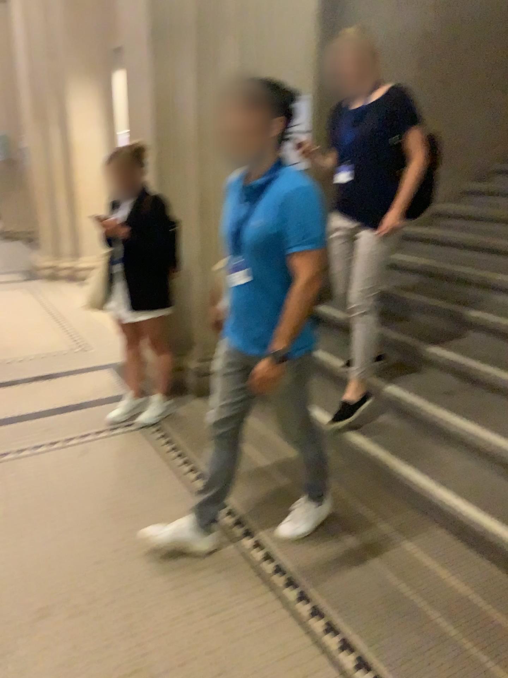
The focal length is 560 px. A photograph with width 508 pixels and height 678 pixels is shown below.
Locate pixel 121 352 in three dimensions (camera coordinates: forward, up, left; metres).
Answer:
(4.29, -0.16, 1.00)

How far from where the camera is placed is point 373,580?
2.03 m

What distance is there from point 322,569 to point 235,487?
58cm

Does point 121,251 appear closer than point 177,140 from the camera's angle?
Yes

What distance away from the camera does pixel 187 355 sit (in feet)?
11.0

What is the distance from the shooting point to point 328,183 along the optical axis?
8.93 feet

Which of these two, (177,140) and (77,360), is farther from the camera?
(77,360)

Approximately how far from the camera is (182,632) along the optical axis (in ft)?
5.88

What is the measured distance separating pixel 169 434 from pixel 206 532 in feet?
3.14

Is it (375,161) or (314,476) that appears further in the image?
(375,161)

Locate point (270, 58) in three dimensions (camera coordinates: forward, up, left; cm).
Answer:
(323, 157, -10)

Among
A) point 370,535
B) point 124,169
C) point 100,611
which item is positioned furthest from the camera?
point 124,169

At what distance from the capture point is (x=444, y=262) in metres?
3.82

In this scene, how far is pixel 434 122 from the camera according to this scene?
4383 mm

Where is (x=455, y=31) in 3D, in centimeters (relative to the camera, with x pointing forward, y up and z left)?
(412, 220, -149)

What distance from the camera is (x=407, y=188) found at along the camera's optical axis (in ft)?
8.89

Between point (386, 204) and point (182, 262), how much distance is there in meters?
1.22

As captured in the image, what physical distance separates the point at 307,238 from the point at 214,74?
1.82 meters

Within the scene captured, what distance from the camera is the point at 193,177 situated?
3.28 m

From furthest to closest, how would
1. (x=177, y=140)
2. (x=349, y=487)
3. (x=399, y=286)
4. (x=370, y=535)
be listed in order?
(x=399, y=286) → (x=177, y=140) → (x=349, y=487) → (x=370, y=535)

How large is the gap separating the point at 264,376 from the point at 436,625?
99cm

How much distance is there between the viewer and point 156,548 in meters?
2.17

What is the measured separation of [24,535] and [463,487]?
5.99 feet
